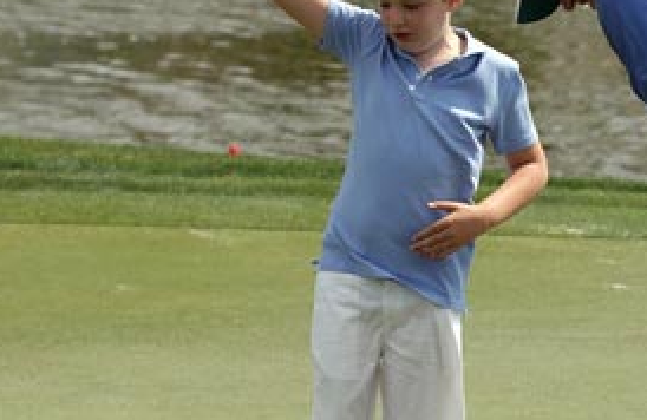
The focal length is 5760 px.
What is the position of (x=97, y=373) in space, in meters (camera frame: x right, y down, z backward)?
(-0.57, 0.42, -14.67)

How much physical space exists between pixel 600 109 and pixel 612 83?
9.59 ft

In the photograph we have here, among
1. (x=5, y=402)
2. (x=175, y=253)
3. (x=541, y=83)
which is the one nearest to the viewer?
(x=5, y=402)

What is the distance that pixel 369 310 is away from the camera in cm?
1030

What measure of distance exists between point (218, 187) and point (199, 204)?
213 cm

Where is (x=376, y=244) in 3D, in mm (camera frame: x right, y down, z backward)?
(95, 61, -10285)

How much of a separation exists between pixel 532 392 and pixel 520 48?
117 ft

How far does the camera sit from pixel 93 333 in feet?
51.3

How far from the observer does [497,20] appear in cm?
5233

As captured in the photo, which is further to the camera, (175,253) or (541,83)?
(541,83)

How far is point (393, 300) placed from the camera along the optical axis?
1030cm

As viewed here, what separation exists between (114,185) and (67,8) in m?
30.5

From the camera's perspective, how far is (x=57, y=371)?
14724 millimetres

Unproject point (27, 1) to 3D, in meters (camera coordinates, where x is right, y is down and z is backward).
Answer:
(-2.80, -1.97, -54.52)

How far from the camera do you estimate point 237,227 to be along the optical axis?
64.2ft

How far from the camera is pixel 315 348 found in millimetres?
10450

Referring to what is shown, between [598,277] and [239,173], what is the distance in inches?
309

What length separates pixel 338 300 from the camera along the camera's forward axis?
1031 centimetres

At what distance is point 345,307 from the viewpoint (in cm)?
1030

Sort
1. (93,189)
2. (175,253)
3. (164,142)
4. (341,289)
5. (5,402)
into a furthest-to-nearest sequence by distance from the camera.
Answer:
1. (164,142)
2. (93,189)
3. (175,253)
4. (5,402)
5. (341,289)

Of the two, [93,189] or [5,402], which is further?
[93,189]

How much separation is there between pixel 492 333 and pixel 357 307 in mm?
5433

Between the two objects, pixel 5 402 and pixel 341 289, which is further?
pixel 5 402
